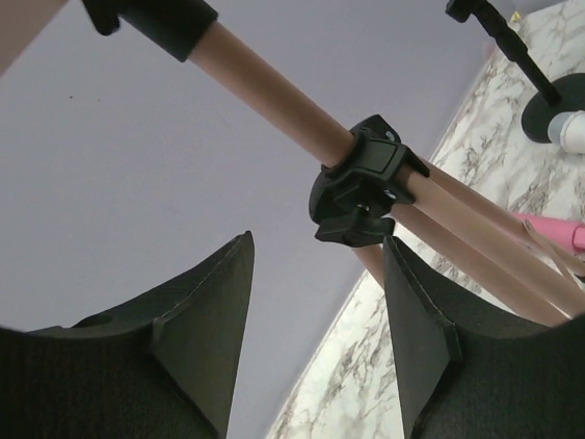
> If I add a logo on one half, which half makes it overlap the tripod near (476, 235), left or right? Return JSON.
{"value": "right"}
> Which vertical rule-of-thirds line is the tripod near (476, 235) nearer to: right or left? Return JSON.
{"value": "right"}
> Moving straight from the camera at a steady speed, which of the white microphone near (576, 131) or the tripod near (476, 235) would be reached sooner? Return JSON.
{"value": "the tripod"}
